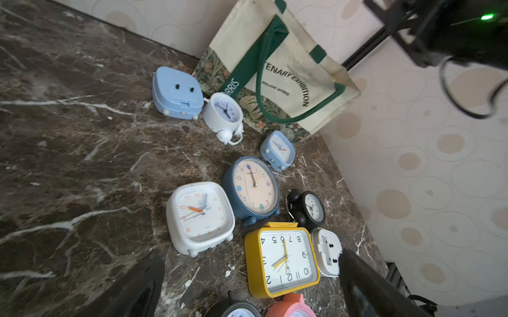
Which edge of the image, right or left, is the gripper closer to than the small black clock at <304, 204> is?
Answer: Left
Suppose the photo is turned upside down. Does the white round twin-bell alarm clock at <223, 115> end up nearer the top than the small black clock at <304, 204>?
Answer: No
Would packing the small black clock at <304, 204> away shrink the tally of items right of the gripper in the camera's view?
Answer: Yes
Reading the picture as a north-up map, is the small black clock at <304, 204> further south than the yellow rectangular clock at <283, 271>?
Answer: No
